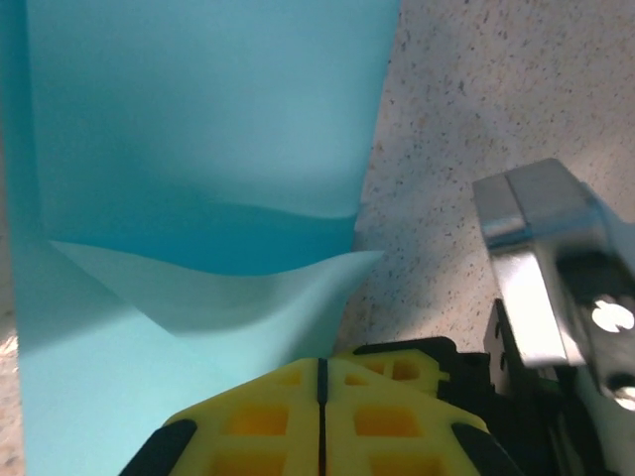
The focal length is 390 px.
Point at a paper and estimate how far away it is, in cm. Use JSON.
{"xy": [189, 138], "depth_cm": 9.6}
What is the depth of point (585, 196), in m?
0.079
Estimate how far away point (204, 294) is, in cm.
11.1
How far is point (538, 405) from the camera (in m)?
0.111
